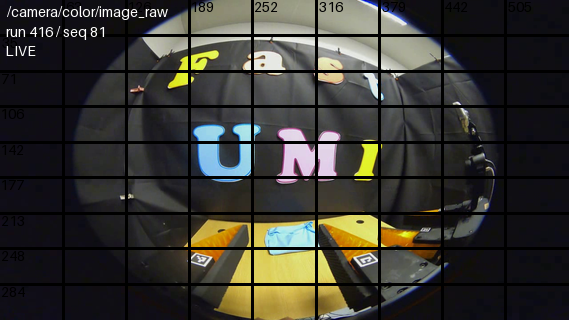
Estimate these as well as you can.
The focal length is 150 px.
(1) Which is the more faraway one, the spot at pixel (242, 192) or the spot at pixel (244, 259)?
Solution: The farther one is the spot at pixel (242, 192).
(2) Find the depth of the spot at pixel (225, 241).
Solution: 10cm.
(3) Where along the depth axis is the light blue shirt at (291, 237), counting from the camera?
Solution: Maybe 65cm.
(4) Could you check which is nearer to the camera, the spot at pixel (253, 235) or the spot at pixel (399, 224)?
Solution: The spot at pixel (253, 235) is in front.
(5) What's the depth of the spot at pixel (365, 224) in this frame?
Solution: 73cm, roughly.
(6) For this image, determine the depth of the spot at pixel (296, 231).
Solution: Around 72cm.
